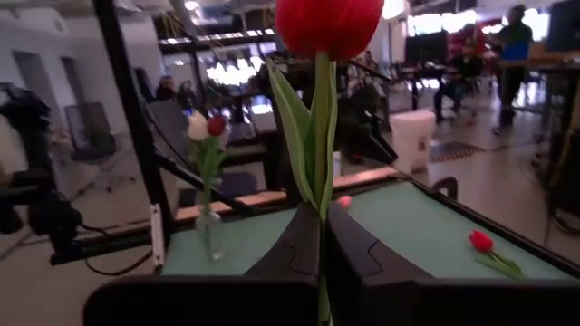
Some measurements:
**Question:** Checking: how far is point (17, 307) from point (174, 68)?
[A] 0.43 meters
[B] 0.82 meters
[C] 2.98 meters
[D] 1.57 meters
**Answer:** C

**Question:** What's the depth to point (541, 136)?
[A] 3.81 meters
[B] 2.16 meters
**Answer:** A

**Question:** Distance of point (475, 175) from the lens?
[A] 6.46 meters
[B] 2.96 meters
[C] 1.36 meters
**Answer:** B

